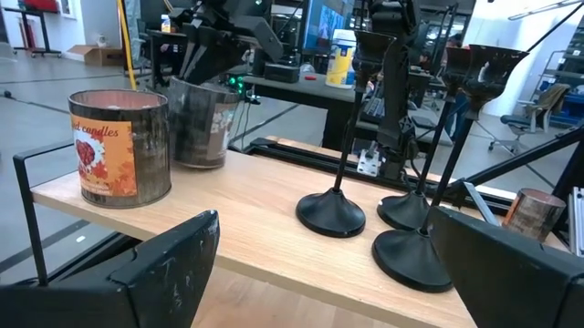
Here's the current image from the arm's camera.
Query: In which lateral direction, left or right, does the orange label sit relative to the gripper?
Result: left
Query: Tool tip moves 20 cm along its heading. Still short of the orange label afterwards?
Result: no
